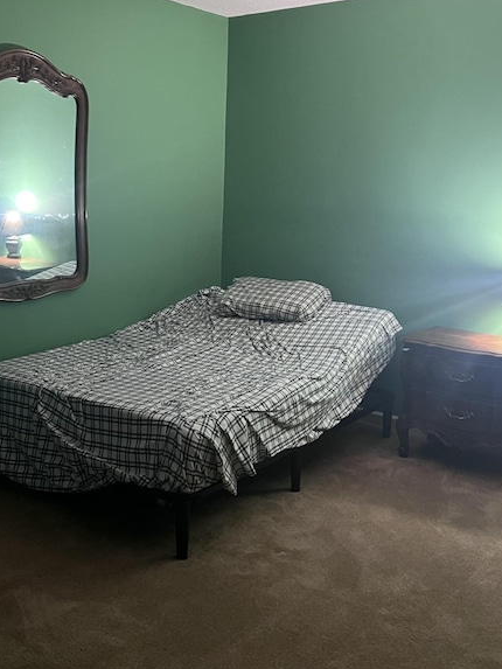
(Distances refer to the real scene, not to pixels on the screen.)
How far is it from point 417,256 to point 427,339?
0.64 m

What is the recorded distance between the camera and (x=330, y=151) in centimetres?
445

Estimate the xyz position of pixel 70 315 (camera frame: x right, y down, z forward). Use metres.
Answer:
(-0.96, -0.10, 4.00)

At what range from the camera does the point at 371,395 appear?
161 inches

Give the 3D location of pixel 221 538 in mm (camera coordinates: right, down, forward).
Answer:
(-114, 770, 2920)

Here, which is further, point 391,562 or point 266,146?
point 266,146

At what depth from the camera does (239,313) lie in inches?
168

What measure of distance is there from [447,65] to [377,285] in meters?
1.26

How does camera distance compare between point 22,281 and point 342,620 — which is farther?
point 22,281

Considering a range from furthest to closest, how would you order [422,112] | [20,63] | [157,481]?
[422,112] → [20,63] → [157,481]

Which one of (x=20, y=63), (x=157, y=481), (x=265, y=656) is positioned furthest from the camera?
(x=20, y=63)

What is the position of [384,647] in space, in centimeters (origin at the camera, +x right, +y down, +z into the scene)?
(39, 91, 230)

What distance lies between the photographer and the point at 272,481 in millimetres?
3483

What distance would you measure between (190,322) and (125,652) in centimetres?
228

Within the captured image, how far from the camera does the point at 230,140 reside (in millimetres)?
4840

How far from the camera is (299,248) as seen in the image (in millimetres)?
4677

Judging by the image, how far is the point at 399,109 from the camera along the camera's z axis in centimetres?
415

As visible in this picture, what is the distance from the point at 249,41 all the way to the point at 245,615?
11.5 feet

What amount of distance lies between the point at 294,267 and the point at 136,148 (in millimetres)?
1232

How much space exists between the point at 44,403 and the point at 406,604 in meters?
1.56

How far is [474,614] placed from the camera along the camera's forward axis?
2.50 metres

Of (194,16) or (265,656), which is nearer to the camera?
(265,656)

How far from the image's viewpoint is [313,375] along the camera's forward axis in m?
3.46
